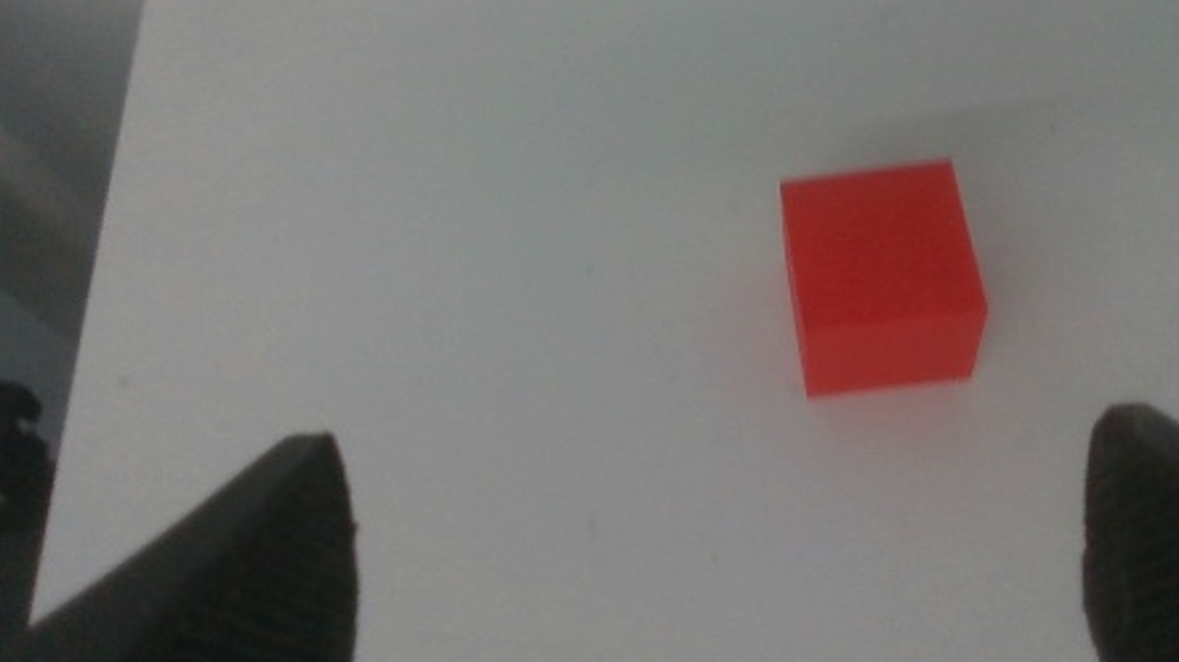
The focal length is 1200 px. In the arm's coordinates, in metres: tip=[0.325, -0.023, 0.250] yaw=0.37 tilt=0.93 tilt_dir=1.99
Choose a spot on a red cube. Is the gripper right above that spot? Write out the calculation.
Red cube: at (890, 301)
Spot straight below the gripper: below the image
Offset right in the image ≈ 0.037 m
Offset up in the image ≈ 0.115 m
Image right, in the arm's axes = (cos(yaw), sin(yaw)) = (cos(0.37), sin(0.37)) = (0.932, 0.362)
Image up, in the arm's axes = (-sin(yaw), cos(yaw)) = (-0.362, 0.932)
Move = offset right * image right + offset up * image up = 0.037 * (0.932, 0.362) + 0.115 * (-0.362, 0.932) = (-0.007, 0.121) m
Goal = tip + move = (0.325, -0.023) + (-0.007, 0.121) = (0.318, 0.098) m
Length of the move = sqrt((-0.007)^2 + 0.121^2) = 0.121 m
Lined up (within 0.02 m)? 0.121 >= 0.02, so no
